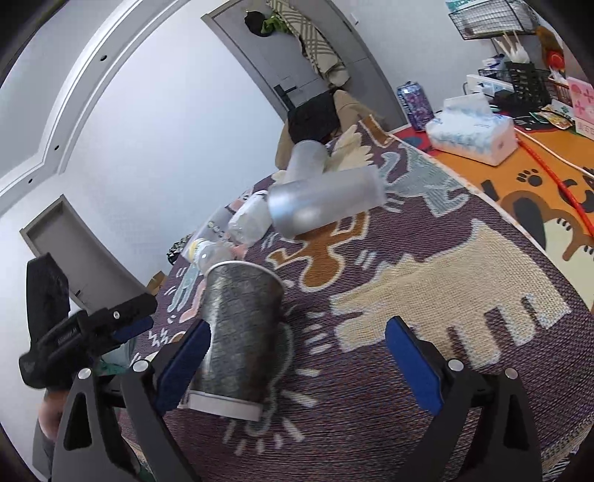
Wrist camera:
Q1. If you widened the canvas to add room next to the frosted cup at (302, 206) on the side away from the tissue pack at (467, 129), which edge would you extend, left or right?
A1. left

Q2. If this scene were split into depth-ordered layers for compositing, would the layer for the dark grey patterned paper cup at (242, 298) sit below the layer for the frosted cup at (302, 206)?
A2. no

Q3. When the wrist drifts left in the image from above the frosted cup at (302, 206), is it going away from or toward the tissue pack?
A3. away from

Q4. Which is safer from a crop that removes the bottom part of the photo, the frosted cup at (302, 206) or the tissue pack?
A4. the tissue pack

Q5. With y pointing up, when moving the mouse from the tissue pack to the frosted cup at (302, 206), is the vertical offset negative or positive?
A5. negative

